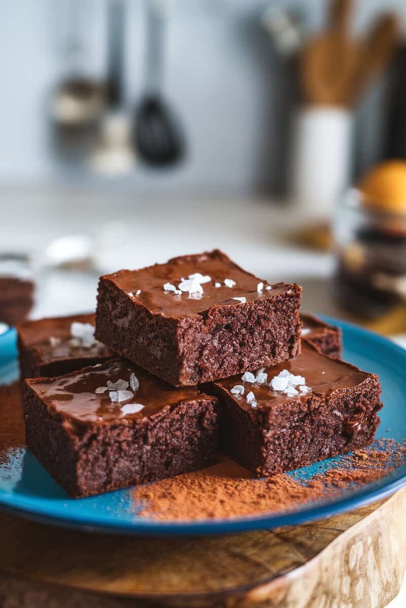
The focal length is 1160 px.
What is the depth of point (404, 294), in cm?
113.2
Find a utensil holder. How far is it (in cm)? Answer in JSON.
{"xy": [319, 158], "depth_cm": 163.1}
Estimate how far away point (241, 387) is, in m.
0.743
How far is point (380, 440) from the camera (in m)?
0.764
